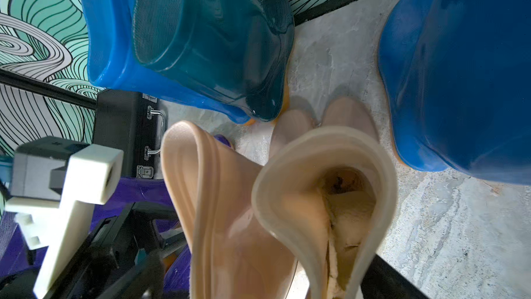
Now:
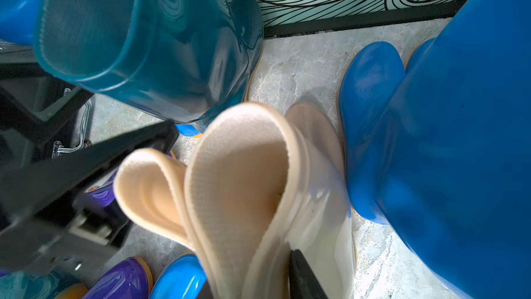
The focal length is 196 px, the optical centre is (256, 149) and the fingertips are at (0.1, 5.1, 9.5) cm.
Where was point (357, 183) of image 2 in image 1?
[401, 130]
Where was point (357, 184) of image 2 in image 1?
[401, 131]
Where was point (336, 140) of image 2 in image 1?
[380, 100]
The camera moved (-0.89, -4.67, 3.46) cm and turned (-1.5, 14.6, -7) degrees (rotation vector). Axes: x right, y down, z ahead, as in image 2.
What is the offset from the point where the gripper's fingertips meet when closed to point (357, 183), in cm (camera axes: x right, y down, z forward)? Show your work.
In image 1: (401, 130)
Lens distortion: small, but non-square pixels can throw off triangulation
Depth ≈ 25.1 cm
Right of the camera ≈ 13.0 cm
Down from the camera ≈ 4.1 cm
Offset = (right, down, depth) − fingertips = (13.0, 4.1, 25.1) − (0.1, 5.1, 9.5) = (12.9, -1.0, 15.6) cm
Between the fingers? no
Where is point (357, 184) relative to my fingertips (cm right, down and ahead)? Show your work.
In image 1: (401, 131)
Lens distortion: small, but non-square pixels can throw off triangulation
Depth ≈ 25.1 cm
Right of the camera ≈ 12.9 cm
Down from the camera ≈ 4.2 cm
Offset = (right, down, depth) − fingertips = (12.9, 4.2, 25.1) − (0.1, 5.1, 9.5) = (12.8, -0.9, 15.6) cm
Between the fingers? no
